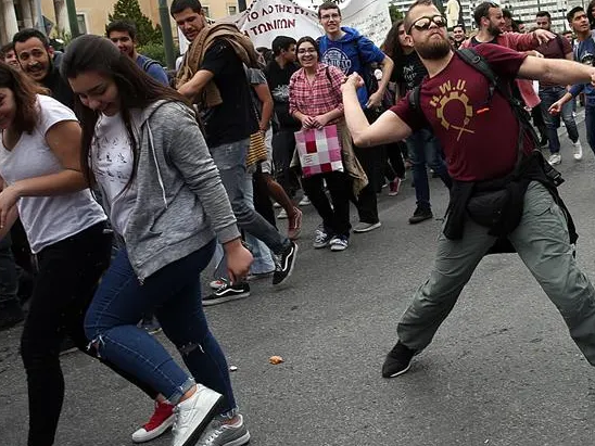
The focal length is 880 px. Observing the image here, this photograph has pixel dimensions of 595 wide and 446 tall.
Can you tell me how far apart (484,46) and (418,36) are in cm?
29

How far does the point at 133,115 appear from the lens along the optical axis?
320 cm

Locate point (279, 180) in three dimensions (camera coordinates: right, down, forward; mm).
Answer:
(-192, -455, 9486)

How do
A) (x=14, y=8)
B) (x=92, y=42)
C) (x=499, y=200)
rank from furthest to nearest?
(x=14, y=8) > (x=499, y=200) > (x=92, y=42)

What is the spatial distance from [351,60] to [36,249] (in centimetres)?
516

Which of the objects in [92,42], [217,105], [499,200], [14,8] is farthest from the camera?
[14,8]

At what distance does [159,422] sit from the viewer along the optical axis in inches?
151

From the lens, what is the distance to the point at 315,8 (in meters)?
11.5

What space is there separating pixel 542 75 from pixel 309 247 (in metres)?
4.24

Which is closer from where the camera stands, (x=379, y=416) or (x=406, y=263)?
(x=379, y=416)

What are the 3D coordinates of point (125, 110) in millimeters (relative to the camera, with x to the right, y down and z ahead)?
(-617, -405, 3182)

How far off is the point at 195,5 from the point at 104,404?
2879 mm

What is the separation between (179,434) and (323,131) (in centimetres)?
472

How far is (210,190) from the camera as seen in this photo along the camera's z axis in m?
3.19

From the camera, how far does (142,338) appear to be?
10.4ft

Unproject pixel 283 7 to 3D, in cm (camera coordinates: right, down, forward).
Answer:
(-16, -263, 1075)

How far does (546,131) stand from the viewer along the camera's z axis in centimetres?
1161

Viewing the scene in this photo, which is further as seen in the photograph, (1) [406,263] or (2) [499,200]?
(1) [406,263]

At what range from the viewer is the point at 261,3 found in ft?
35.2

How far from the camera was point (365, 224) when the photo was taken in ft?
26.9

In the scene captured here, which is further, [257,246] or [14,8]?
[14,8]

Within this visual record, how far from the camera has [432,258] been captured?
6609mm

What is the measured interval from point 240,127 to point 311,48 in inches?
60.9
